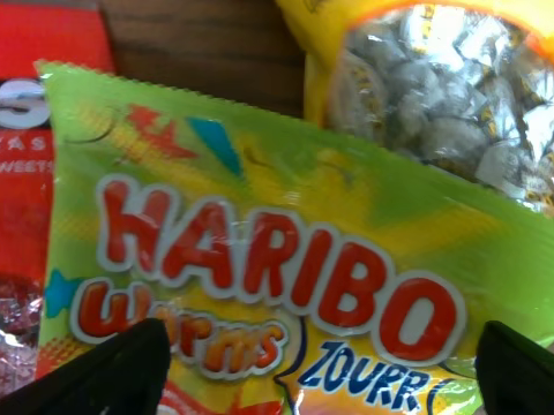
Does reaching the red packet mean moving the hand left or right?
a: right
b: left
b
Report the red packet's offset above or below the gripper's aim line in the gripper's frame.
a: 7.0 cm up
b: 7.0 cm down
a
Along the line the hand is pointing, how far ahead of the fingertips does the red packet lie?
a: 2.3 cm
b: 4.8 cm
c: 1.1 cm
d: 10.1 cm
b
